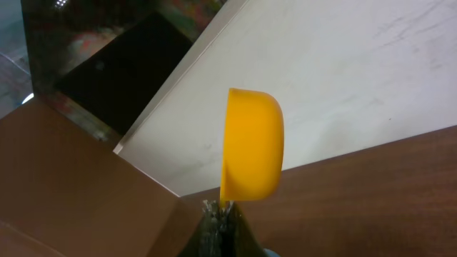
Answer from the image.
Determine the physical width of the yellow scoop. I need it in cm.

It measures about 2.7 cm.

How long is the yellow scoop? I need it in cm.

5.0 cm.

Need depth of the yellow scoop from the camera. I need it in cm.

9.7 cm.

